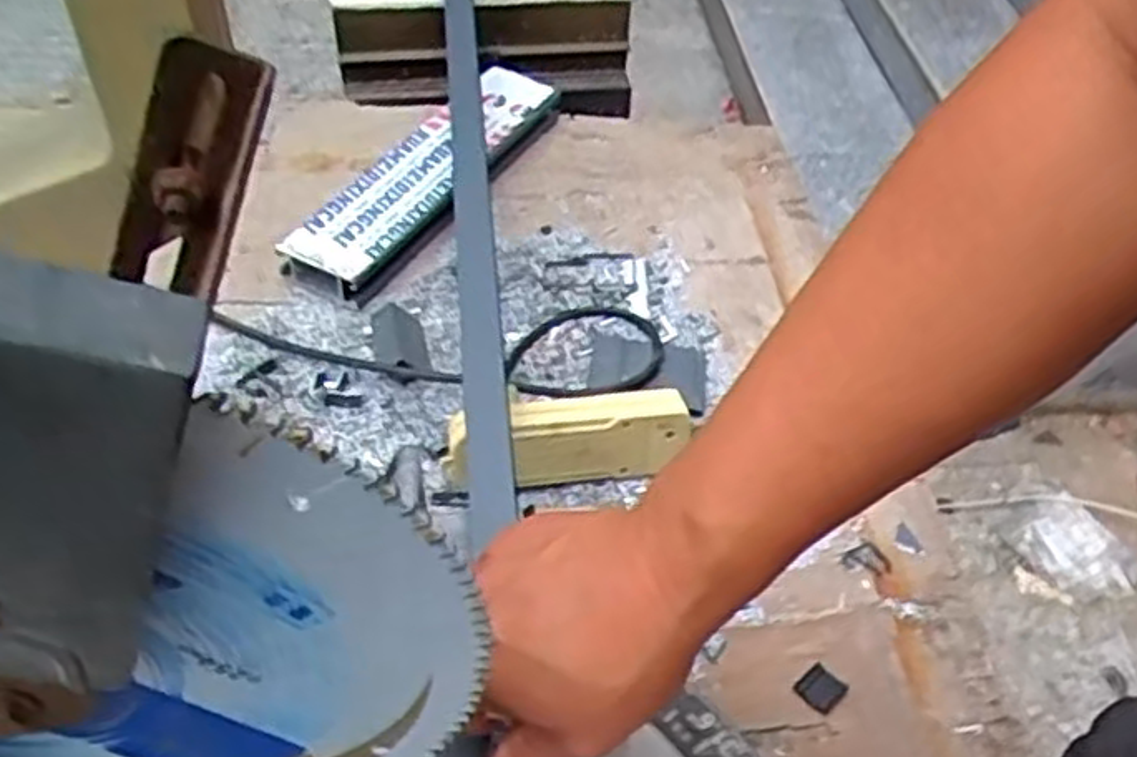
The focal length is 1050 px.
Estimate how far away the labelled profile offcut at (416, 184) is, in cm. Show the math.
Endpoints: (315, 278), (542, 83)
Physical span ≈ 26.9 cm
Apparent span = √((542 − 315)² + (278 − 83)²) = 299 px
Depth = focal length × physical span / apparent span = 1050 × 26.9 / 299 = 94.5 cm
